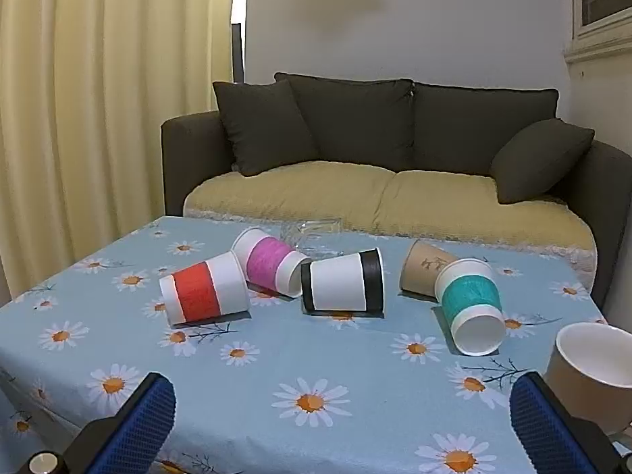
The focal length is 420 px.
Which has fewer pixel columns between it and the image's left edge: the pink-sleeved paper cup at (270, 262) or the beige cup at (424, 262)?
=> the pink-sleeved paper cup
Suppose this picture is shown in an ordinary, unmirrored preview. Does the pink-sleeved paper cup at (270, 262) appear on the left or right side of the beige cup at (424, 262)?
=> left
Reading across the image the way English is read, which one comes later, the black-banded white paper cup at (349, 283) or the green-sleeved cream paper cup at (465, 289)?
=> the green-sleeved cream paper cup
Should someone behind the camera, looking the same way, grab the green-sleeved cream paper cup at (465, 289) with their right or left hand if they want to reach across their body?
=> left
